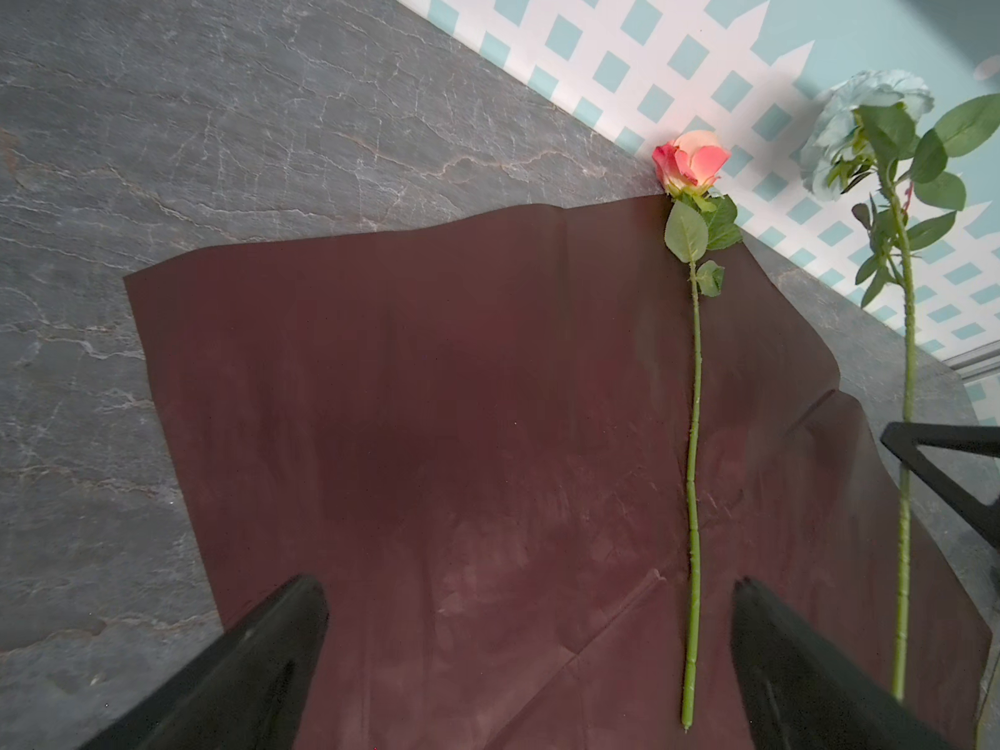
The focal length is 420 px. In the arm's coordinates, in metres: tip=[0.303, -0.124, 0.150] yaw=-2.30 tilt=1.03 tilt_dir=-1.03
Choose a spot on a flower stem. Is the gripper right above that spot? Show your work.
Flower stem: pixel (694, 524)
Where the gripper would land: (393, 605)
Error right in the picture ≈ 0.204 m
Error up in the picture ≈ 0.046 m
Picture right, in the arm's axes = (cos(yaw), sin(yaw)) = (cos(-2.30), sin(-2.30)) = (-0.666, -0.746)
Picture up, in the arm's axes = (-sin(yaw), cos(yaw)) = (0.746, -0.666)
Move = error right × picture right + error up × picture up = 0.204 × (-0.666, -0.746) + 0.046 × (0.746, -0.666) = (-0.102, -0.183) m
Goal = tip + move = (0.303, -0.124) + (-0.102, -0.183) = (0.201, -0.307) m
Distance to move = √((-0.102)² + (-0.183)²) = 0.210 m
Lined up (within 0.02 m)? 0.210 ≥ 0.02, so no
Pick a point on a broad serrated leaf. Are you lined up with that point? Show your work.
Broad serrated leaf: pixel (685, 235)
Where the gripper would land: (393, 605)
Error right in the picture ≈ 0.236 m
Error up in the picture ≈ 0.298 m
Picture right, in the arm's axes = (cos(yaw), sin(yaw)) = (cos(-2.30), sin(-2.30)) = (-0.666, -0.746)
Picture up, in the arm's axes = (-sin(yaw), cos(yaw)) = (0.746, -0.666)
Move = error right × picture right + error up × picture up = 0.236 × (-0.666, -0.746) + 0.298 × (0.746, -0.666) = (0.065, -0.375) m
Goal = tip + move = (0.303, -0.124) + (0.065, -0.375) = (0.368, -0.499) m
Distance to move = √(0.065² + (-0.375)²) = 0.381 m
Lined up (within 0.02 m)? 0.381 ≥ 0.02, so no
